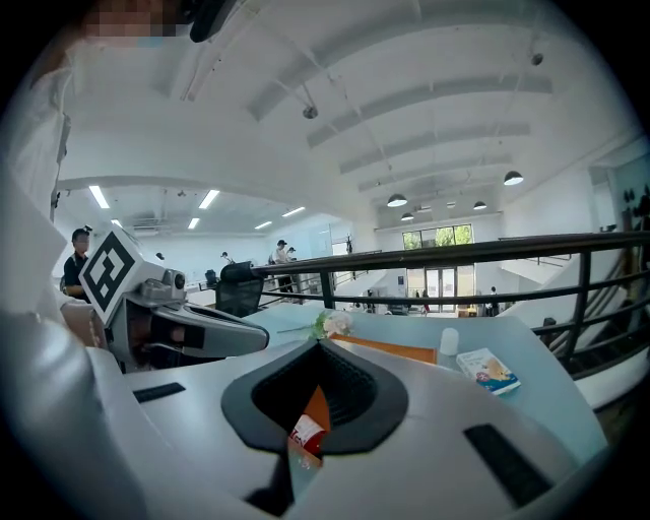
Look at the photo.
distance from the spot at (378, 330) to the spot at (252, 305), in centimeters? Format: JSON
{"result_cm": 100.3}

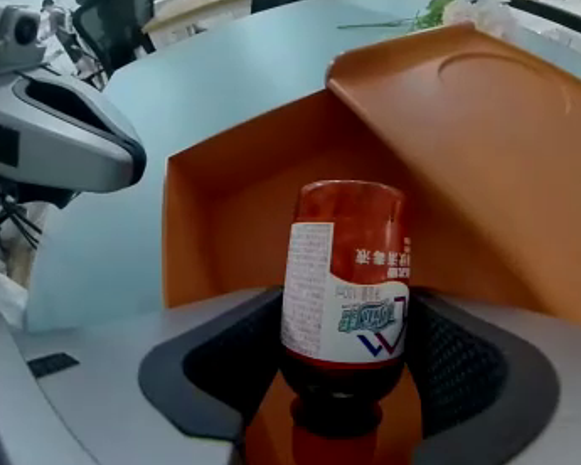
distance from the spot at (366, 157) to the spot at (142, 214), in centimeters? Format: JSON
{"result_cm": 19.9}

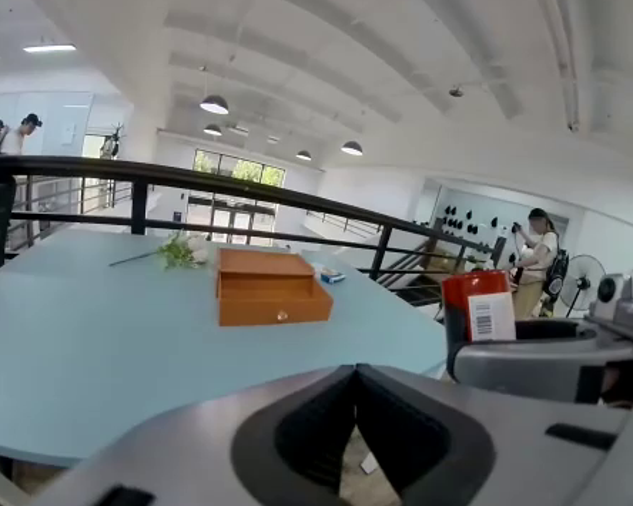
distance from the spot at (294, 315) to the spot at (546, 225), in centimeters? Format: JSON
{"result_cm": 262.7}

